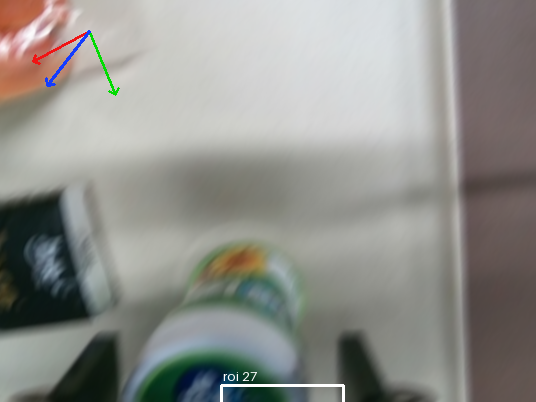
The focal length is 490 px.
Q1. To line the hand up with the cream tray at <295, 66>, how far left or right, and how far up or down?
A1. Right 2.3 cm, up 9.3 cm.

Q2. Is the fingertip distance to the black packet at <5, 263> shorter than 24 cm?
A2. Yes.

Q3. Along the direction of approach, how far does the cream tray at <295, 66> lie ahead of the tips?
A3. 5.2 cm.

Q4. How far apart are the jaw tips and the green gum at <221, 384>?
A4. 2.5 cm.

